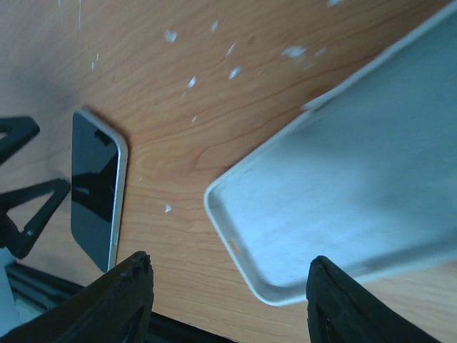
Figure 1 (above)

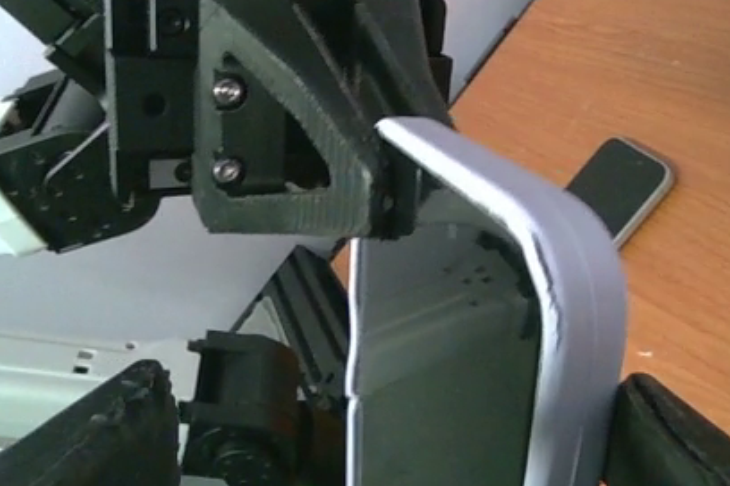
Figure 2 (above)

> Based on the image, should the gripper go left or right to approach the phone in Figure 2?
Right
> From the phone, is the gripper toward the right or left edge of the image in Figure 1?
Right
